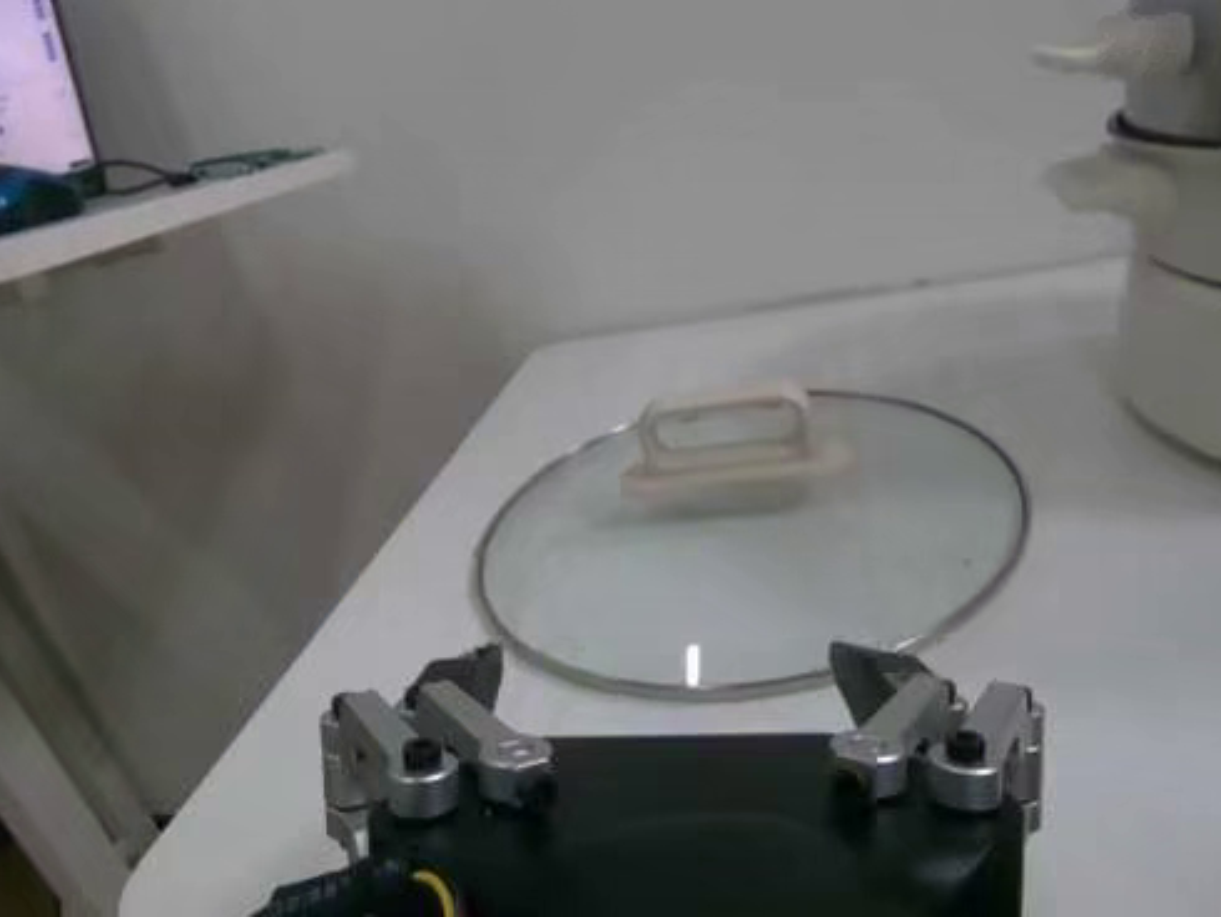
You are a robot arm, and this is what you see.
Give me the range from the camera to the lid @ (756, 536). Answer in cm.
41.0 cm
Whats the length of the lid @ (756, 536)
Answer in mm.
273 mm
